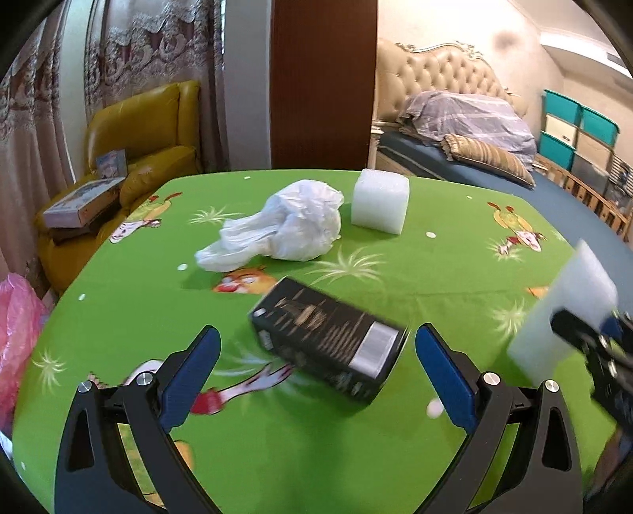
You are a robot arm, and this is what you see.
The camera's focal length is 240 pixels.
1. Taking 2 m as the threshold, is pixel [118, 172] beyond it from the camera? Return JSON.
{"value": false}
